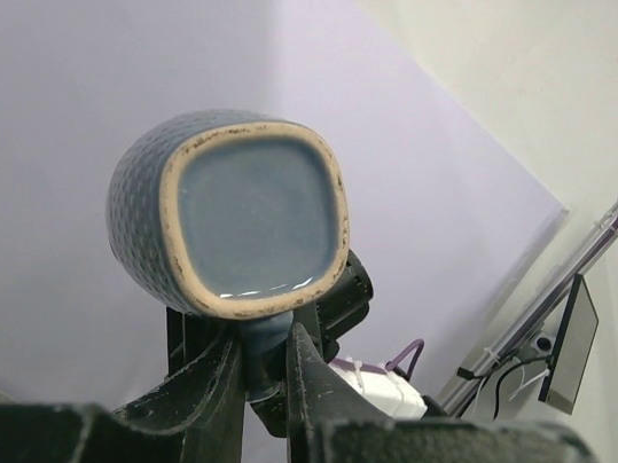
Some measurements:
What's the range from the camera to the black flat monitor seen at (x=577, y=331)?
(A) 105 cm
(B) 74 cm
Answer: B
